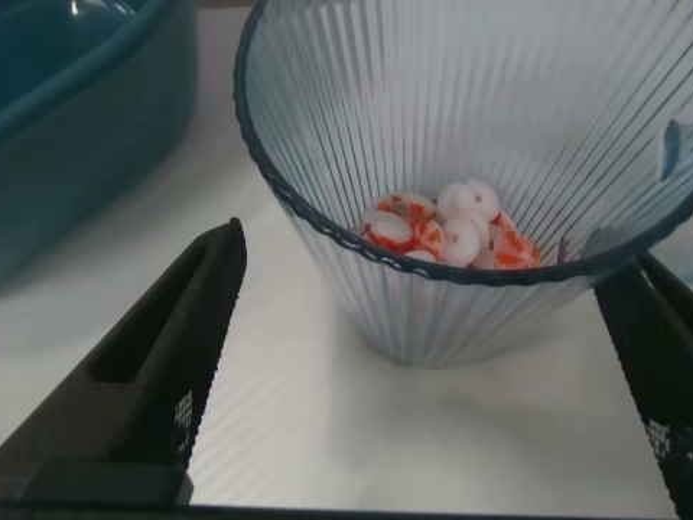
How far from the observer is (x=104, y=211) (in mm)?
205

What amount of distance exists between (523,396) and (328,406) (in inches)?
2.73

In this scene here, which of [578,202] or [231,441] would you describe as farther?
[231,441]

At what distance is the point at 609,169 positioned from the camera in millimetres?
119

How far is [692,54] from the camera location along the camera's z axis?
3.64 inches

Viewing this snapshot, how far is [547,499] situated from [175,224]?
174 millimetres

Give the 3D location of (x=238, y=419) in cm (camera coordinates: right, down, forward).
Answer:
(-3.8, 5.6, 16.7)

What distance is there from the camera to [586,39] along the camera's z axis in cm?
11.4

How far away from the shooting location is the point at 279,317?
181 millimetres

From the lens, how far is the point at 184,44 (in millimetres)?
157

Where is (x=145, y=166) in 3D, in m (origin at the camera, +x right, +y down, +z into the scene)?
(-0.085, -0.039, 0.203)

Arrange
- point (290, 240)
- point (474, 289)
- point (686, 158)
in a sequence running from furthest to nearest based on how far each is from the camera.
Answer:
point (290, 240)
point (686, 158)
point (474, 289)

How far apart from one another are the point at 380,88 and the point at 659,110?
0.073 metres

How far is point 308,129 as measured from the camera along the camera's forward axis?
4.85 inches

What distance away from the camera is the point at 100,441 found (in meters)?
0.070

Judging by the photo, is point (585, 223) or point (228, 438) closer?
point (585, 223)

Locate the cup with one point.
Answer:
(495, 172)

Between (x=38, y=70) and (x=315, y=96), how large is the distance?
192mm
